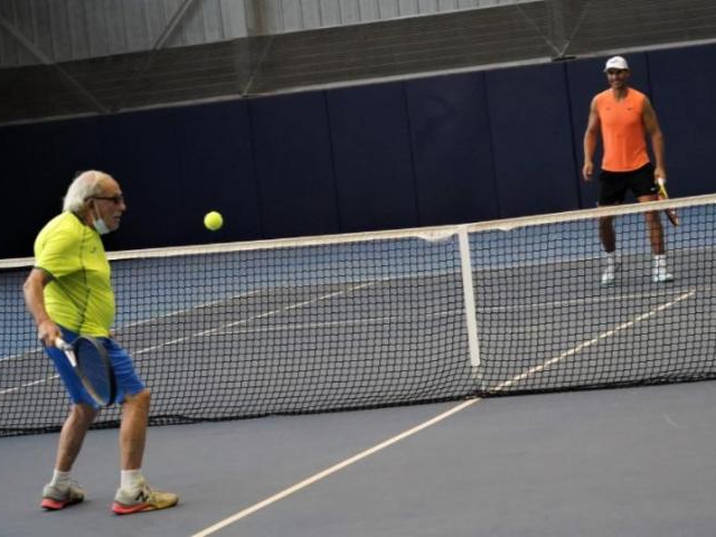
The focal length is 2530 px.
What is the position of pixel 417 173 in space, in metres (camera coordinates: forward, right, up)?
(32.39, 0.77, 1.21)

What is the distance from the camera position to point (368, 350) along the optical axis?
17.1 meters

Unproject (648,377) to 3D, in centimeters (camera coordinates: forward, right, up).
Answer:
(1368, 157, -59)

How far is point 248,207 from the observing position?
33.2 metres

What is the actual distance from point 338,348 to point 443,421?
15.4 ft

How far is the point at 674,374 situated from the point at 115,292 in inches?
547

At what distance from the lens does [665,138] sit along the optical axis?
3082 centimetres

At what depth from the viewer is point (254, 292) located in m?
23.1

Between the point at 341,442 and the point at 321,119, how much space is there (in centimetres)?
2027

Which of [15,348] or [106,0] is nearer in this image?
[15,348]

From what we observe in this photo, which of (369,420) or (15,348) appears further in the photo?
(15,348)

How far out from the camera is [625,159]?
1993cm

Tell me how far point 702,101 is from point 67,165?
352 inches

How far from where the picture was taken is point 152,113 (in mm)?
33599

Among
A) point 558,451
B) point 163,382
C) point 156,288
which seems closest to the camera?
point 558,451

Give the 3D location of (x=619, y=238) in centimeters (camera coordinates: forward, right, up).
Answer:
(2631, 272, 31)

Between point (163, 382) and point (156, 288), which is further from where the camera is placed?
point (156, 288)

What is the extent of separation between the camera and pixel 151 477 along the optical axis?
469 inches

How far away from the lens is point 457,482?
10.5 meters

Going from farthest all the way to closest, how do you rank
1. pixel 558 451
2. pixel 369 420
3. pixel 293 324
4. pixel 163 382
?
pixel 293 324 > pixel 163 382 > pixel 369 420 > pixel 558 451

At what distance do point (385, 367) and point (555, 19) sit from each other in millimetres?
16060

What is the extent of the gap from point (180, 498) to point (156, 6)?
77.3 ft

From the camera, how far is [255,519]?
32.8ft
